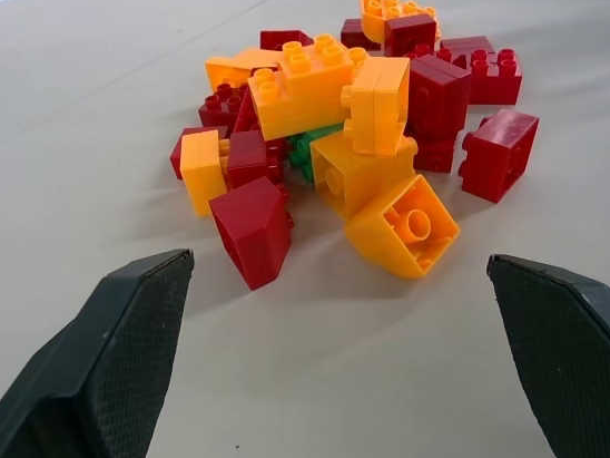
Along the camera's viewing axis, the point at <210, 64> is 0.28 metres out.
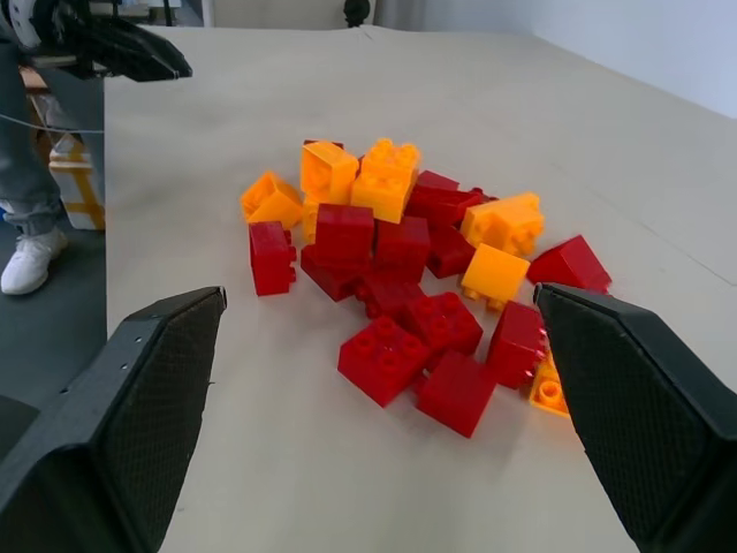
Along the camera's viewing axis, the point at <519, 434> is 0.21 metres out.
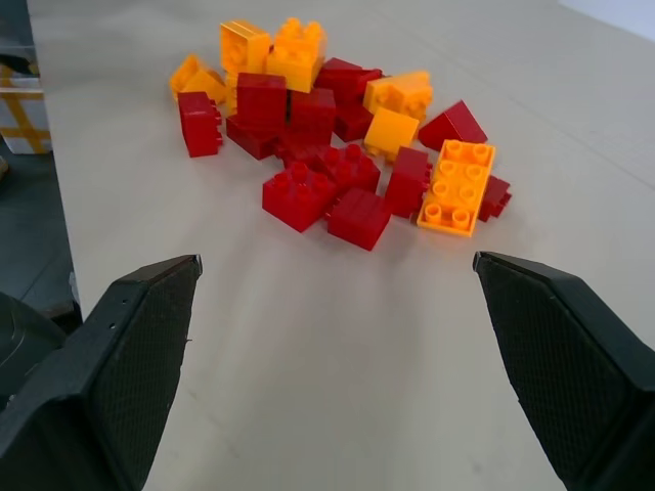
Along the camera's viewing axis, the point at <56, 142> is 0.27 metres out.
